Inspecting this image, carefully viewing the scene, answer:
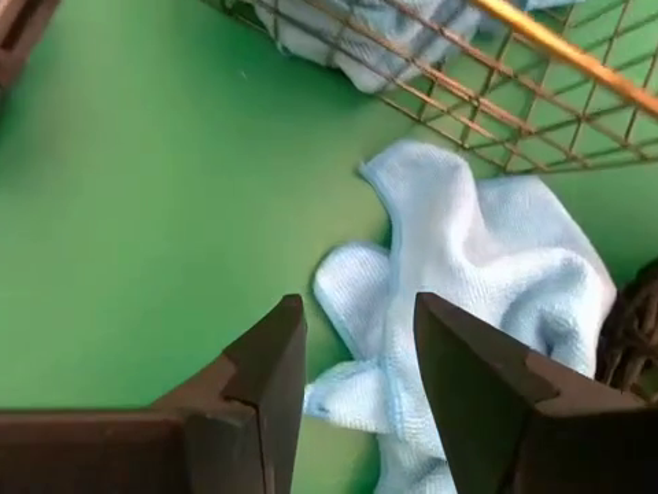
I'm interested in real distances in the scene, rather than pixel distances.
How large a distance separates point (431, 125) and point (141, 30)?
0.164 meters

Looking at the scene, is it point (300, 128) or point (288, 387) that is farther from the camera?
point (300, 128)

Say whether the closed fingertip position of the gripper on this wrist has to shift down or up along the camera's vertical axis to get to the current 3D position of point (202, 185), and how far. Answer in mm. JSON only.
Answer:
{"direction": "up", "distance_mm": 50}

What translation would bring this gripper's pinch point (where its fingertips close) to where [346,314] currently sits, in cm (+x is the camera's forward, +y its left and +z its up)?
(11.6, -0.2, -1.6)

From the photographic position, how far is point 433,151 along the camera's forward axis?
0.228 metres

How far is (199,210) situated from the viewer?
22.4cm

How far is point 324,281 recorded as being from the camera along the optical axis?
227mm

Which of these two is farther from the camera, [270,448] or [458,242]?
[458,242]

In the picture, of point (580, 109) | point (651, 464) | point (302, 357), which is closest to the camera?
point (651, 464)

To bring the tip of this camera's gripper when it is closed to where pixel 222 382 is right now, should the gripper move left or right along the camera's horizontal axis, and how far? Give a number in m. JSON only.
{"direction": "left", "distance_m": 0.022}

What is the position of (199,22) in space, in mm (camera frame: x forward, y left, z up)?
(234, 70, 120)

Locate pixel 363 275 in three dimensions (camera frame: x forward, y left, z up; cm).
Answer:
(22.5, -1.7, -1.4)

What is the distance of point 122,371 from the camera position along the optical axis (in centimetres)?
20.8

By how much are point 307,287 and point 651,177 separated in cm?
22.9

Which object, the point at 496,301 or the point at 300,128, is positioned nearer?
the point at 496,301

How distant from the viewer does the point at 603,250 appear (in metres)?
0.270

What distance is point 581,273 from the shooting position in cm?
17.9

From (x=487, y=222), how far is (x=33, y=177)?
23.1cm

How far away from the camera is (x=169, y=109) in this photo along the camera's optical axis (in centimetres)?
22.6

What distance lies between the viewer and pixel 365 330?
222mm

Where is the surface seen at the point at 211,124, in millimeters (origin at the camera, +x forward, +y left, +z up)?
(230, 62, 64)

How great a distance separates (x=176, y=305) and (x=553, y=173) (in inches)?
8.95

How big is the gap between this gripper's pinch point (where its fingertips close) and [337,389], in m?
0.089

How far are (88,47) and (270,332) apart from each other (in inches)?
8.34

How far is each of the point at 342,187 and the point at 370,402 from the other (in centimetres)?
11.2

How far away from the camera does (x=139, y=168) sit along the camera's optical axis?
0.220 m

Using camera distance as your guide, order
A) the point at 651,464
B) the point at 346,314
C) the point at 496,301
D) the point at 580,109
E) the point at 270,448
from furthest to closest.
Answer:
the point at 580,109 > the point at 346,314 > the point at 496,301 > the point at 270,448 > the point at 651,464
